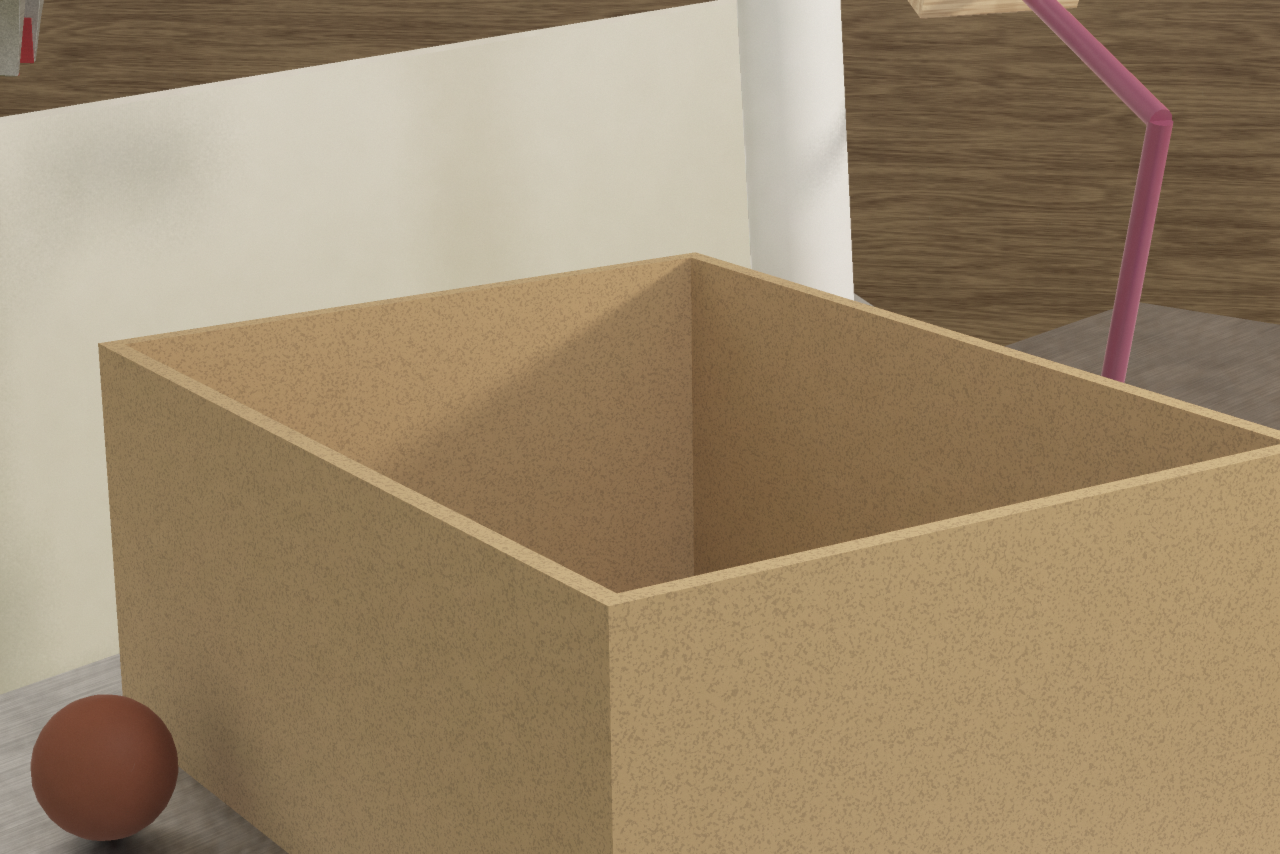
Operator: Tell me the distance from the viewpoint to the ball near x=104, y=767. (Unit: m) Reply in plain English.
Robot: 1.05 m, roughly.
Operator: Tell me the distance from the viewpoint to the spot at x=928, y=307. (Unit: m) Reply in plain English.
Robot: 3.58 m, roughly.
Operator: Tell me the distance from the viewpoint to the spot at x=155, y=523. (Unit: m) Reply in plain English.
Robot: 1.13 m, roughly.
